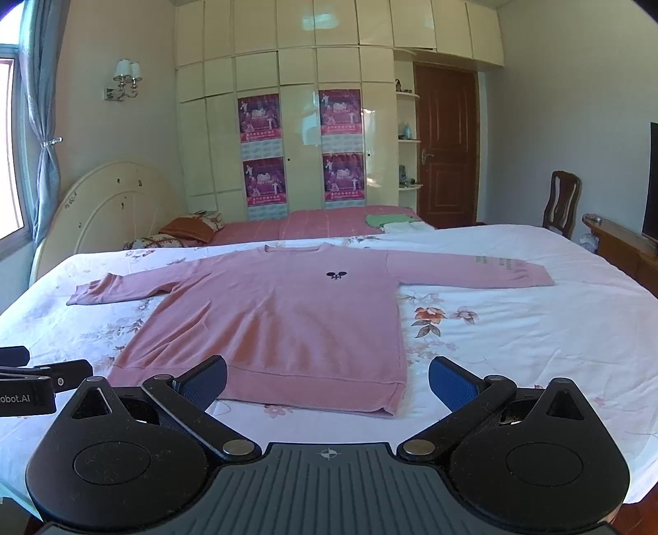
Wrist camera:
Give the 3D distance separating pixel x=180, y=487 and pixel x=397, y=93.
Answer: 10.0 ft
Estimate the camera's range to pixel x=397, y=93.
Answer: 7.9 ft
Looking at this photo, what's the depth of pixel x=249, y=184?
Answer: 8.7 ft
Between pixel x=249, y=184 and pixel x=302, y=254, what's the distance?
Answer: 7.2 ft
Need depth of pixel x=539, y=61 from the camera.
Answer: 5.5 ft
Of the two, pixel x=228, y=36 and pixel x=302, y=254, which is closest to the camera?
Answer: pixel x=302, y=254
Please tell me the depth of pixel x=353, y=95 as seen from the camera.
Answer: 7.8 ft
